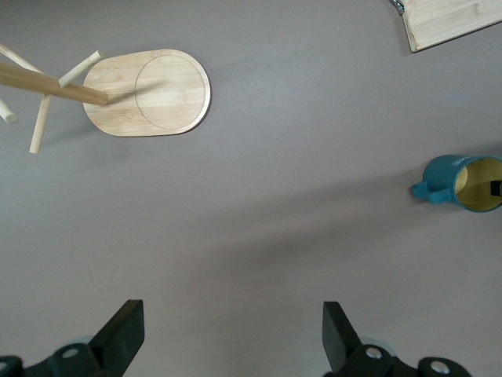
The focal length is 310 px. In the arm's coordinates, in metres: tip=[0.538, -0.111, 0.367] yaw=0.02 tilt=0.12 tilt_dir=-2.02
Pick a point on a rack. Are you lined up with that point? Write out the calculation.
Rack: at (149, 94)
Spot straight below the gripper: (259, 185)
Offset right in the image ≈ -0.181 m
Offset up in the image ≈ 0.158 m
Image right, in the arm's axes = (cos(yaw), sin(yaw)) = (cos(0.02), sin(0.02)) = (1.000, 0.020)
Image up, in the arm's axes = (-sin(yaw), cos(yaw)) = (-0.020, 1.000)
Move = offset right * image right + offset up * image up = -0.181 * (1.000, 0.020) + 0.158 * (-0.020, 1.000) = (-0.184, 0.154) m
New position = tip + move = (0.538, -0.111) + (-0.184, 0.154) = (0.354, 0.043) m
Length of the move = sqrt((-0.184)^2 + 0.154^2) = 0.240 m
Lined up (within 0.02 m)? 0.240 >= 0.02, so no
